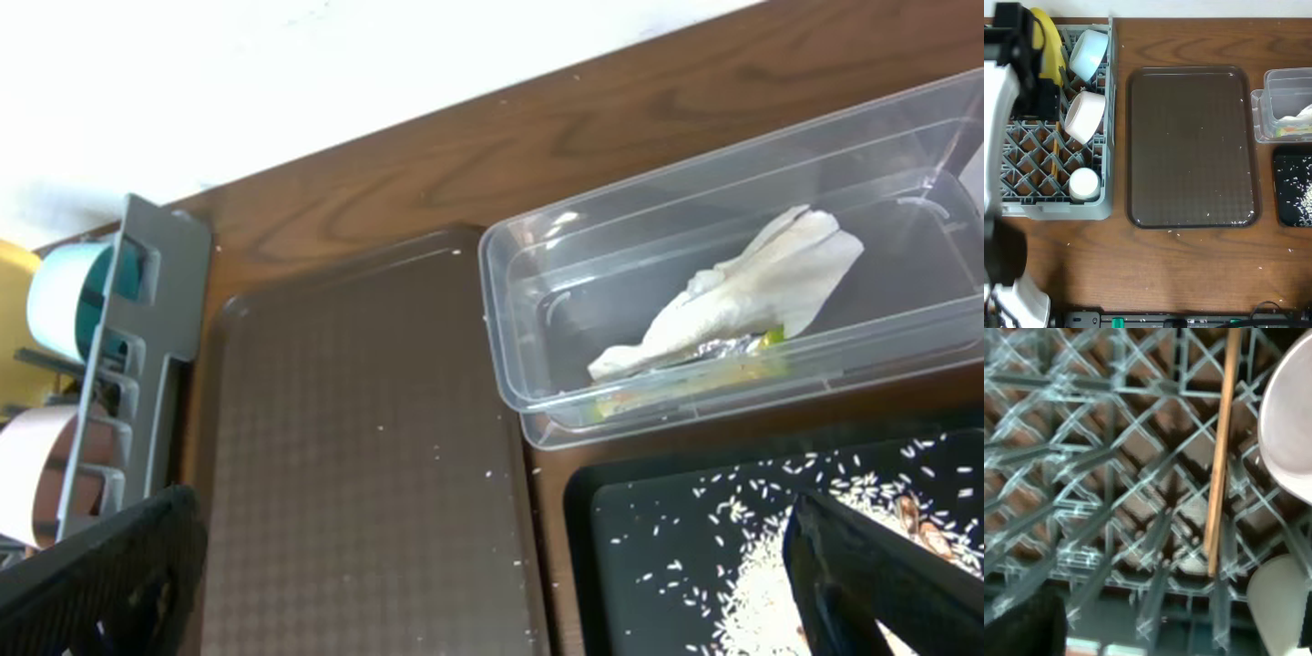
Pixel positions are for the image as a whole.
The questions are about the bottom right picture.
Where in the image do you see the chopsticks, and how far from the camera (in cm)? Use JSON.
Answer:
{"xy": [1221, 444], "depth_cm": 23.6}

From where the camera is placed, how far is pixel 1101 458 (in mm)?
250

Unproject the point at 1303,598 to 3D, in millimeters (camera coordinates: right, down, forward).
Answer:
(106, 73, 209)

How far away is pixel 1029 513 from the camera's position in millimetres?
265

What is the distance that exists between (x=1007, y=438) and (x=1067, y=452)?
0.06 metres

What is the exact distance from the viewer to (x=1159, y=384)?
0.25m

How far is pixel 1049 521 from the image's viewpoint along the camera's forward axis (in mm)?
307

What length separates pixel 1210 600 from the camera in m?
0.29

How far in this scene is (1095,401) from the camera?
0.26 meters

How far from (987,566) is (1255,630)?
247 mm

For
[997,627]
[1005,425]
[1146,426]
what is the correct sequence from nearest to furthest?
[997,627] → [1146,426] → [1005,425]

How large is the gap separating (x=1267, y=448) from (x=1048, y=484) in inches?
7.67

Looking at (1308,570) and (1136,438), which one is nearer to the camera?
(1308,570)

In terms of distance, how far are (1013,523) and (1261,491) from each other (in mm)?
191

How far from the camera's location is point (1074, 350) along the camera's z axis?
26.0cm

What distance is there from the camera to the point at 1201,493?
0.859 feet

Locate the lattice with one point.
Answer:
(1008, 444)

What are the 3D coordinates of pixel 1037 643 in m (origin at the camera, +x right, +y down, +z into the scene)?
(-0.027, 0.038, 0.083)

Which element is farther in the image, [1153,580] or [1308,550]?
[1153,580]
